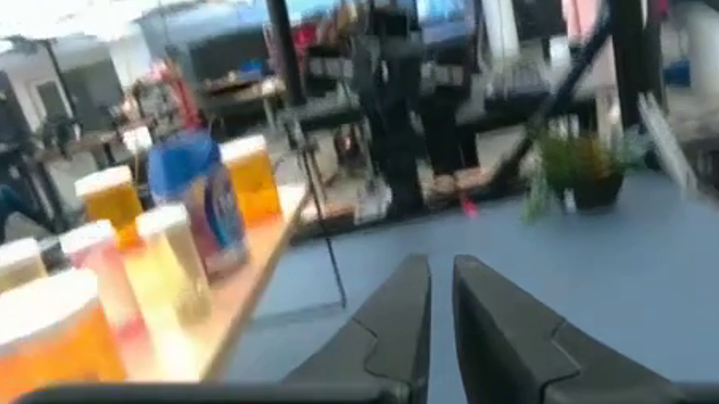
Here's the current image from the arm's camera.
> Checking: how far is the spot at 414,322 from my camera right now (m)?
About 0.073 m
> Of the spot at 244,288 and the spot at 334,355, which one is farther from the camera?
The spot at 244,288
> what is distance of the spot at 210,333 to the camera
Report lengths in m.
About 0.263 m
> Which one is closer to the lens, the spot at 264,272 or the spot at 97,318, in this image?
The spot at 97,318
